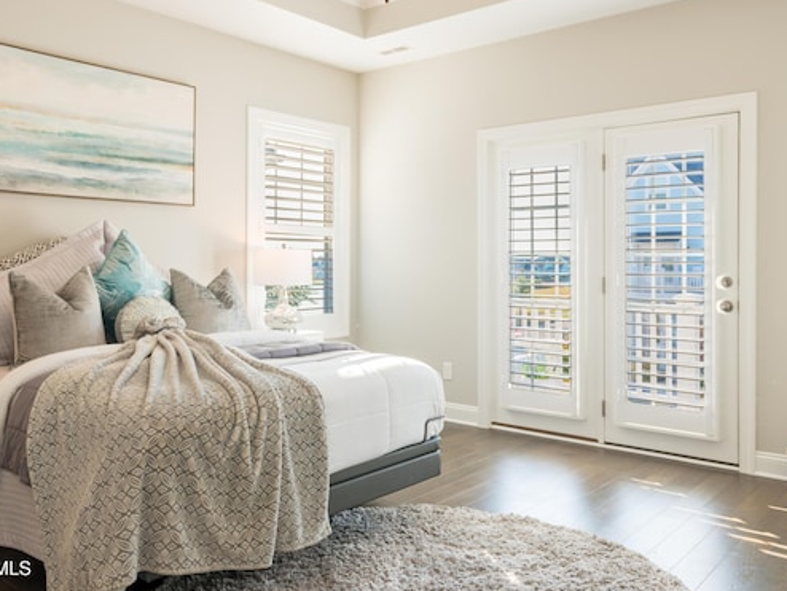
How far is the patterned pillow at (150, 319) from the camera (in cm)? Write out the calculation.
Edges: (115, 335), (183, 318)
True span: about 32.4 cm
Span in pixels = sqrt((183 - 115)^2 + (335 - 318)^2) = 70 px
Focal length: about 710 px
Depth = focal length * true span / span in pixels = 710 * 32.4 / 70 = 328.6 cm
